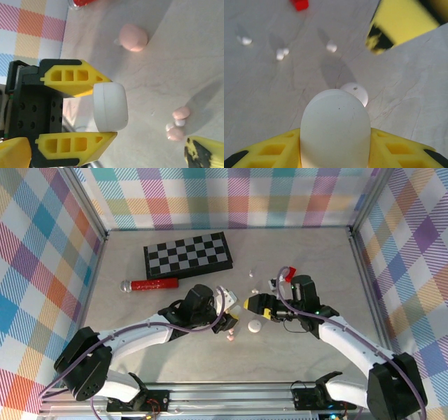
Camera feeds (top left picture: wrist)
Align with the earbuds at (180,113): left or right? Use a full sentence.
In the photo, the earbuds at (180,113) is found to the right of the gripper.
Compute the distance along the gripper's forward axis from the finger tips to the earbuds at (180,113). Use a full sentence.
In the pointing direction, the distance still to close between the jaws and the earbuds at (180,113) is 11.3 centimeters.
